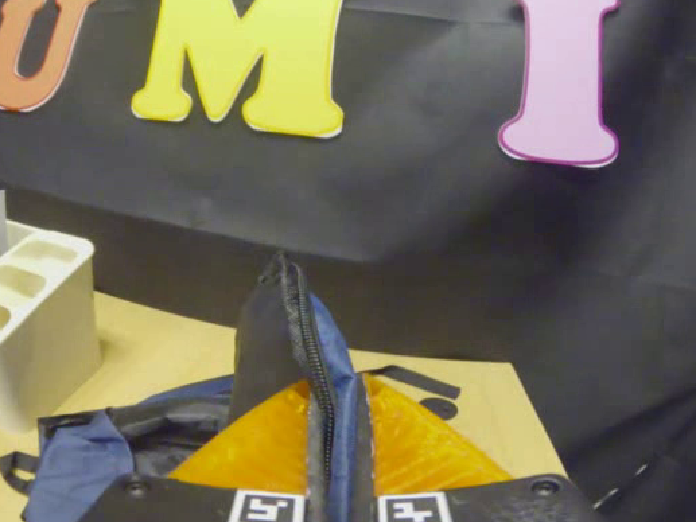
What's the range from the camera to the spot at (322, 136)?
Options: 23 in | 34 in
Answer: 23 in
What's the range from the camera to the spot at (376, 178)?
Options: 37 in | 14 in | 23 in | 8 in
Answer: 23 in
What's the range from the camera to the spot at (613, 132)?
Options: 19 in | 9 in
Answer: 19 in
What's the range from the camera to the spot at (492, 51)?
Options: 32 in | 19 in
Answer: 19 in
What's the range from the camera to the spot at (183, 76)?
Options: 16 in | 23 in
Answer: 23 in
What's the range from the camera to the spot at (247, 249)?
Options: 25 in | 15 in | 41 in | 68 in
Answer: 25 in
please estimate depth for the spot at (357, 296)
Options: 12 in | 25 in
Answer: 25 in
